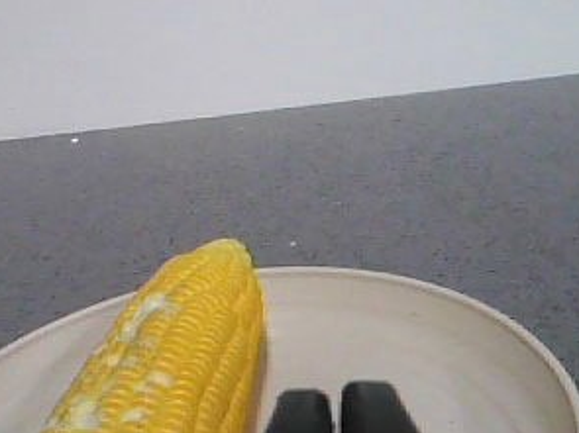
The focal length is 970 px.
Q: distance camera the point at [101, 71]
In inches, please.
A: Approximately 25.5in.
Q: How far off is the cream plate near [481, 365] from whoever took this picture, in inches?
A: Approximately 11.7in.
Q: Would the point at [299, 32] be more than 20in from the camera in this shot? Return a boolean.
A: True
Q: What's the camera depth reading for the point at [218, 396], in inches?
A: Approximately 10.8in.
